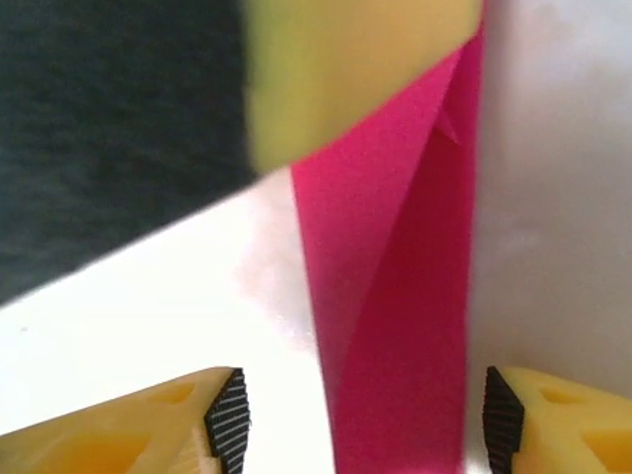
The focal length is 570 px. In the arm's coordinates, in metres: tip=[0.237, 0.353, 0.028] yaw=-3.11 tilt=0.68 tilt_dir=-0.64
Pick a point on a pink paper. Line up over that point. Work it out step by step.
Pink paper: pixel (408, 306)
Spot straight below the gripper: (395, 375)
Error right in the image ~ 0.003 m
Error up in the image ~ 0.013 m
Image right, in the arm's axes = (cos(yaw), sin(yaw)) = (cos(-3.11), sin(-3.11)) = (-1.000, -0.032)
Image up, in the arm's axes = (-sin(yaw), cos(yaw)) = (0.032, -1.000)
Move = error right * image right + error up * image up = 0.003 * (-1.000, -0.032) + 0.013 * (0.032, -1.000) = (-0.003, -0.013) m
Goal = tip + move = (0.237, 0.353) + (-0.003, -0.013) = (0.234, 0.340) m
Length of the move = sqrt((-0.003)**2 + (-0.013)**2) = 0.013 m
Lined up to begin with (within 0.02 m)? 0.013 < 0.02, so yes
